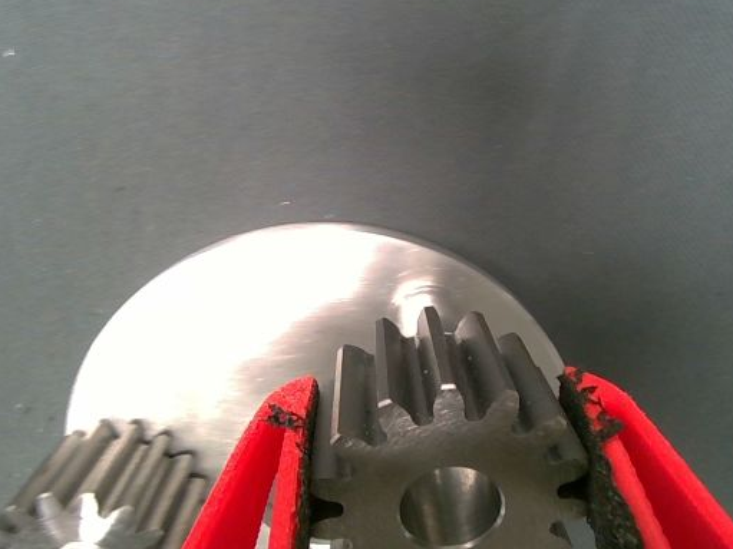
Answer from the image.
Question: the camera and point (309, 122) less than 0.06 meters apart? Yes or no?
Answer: No

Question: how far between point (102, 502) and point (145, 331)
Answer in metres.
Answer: 0.039 meters

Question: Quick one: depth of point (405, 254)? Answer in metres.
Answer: 0.136 meters

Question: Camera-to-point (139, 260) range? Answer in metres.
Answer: 0.141 meters

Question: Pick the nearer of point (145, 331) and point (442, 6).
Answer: Point (442, 6)

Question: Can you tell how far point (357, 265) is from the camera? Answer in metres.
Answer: 0.137 meters

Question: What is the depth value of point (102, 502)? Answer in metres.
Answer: 0.129 meters

